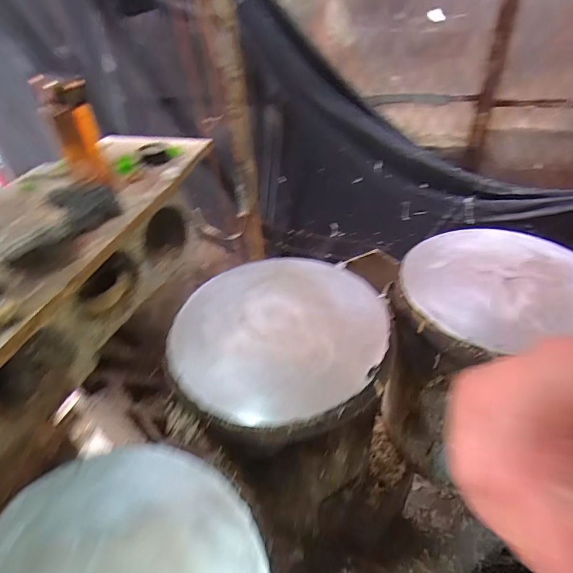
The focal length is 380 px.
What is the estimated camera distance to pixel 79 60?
56.53 inches

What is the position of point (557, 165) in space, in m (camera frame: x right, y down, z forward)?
(0.930, -0.415, 1.288)

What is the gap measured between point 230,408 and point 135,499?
157 millimetres

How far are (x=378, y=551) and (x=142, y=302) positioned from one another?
0.998m

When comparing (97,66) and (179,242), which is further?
(97,66)

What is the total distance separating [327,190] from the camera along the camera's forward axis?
4.641ft

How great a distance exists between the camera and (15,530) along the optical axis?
40.9 centimetres

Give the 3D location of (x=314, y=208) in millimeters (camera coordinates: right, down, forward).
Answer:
(110, -308, 1481)

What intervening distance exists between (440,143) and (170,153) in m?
0.995

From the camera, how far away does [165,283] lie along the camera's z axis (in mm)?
822

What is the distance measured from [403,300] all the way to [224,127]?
2.014ft

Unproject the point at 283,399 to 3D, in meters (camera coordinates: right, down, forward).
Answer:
(-0.005, 0.164, 0.544)

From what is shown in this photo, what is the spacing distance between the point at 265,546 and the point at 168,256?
63.5 cm

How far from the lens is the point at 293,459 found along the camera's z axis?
23.35 inches

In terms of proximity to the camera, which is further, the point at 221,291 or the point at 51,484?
the point at 221,291

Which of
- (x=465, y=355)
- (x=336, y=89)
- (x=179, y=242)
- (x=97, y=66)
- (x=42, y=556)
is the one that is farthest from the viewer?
(x=97, y=66)

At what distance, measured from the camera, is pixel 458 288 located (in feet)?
2.252

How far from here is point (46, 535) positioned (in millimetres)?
408

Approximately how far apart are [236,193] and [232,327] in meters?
0.605

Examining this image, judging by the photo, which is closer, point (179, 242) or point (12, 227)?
point (12, 227)

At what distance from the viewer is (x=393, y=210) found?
1.408 meters

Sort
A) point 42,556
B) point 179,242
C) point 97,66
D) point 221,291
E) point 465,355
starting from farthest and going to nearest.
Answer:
1. point 97,66
2. point 179,242
3. point 221,291
4. point 465,355
5. point 42,556

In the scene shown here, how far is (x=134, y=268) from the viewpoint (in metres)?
0.769
